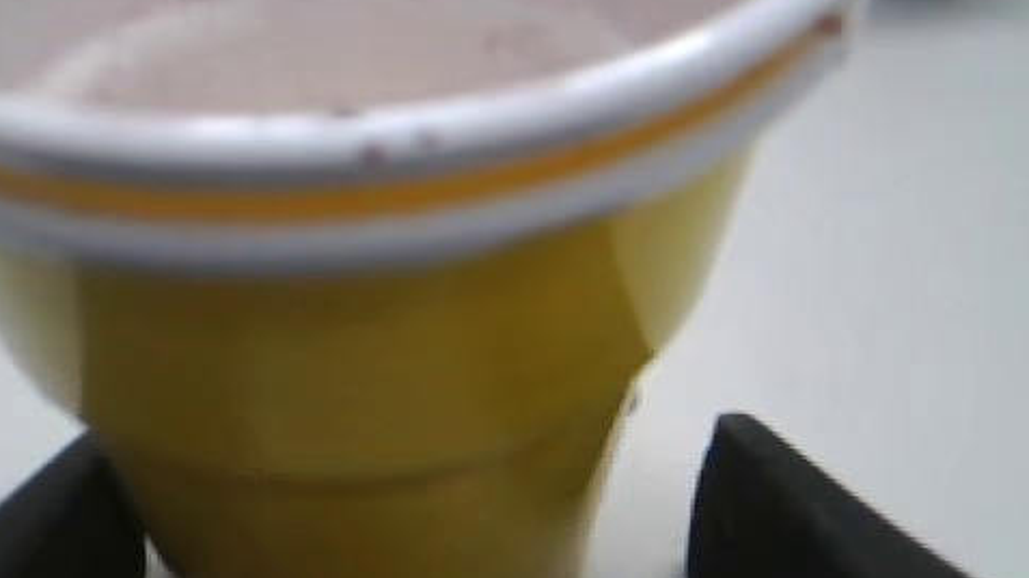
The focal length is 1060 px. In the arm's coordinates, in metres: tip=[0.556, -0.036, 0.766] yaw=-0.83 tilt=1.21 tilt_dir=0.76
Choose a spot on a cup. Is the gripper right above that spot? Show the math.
Cup: pixel (365, 354)
Where the gripper would land: (427, 568)
Error right in the picture: about -0.001 m
Error up in the picture: about -0.022 m, after correcting for the viewing angle (in raw pixels, the point is above the landing spot)
Picture right, in the arm's axes = (cos(yaw), sin(yaw)) = (cos(-0.83), sin(-0.83)) = (0.675, -0.738)
Picture up, in the arm's axes = (-sin(yaw), cos(yaw)) = (0.738, 0.675)
Move = error right * picture right + error up * picture up = -0.001 * (0.675, -0.738) + (-0.022) * (0.738, 0.675) = (-0.017, -0.014) m
Goal = tip + move = (0.556, -0.036) + (-0.017, -0.014) = (0.539, -0.050) m
Distance to move = sqrt((-0.017)^2 + (-0.014)^2) = 0.022 m
Lined up (within 0.02 m)? 0.022 >= 0.02, so no
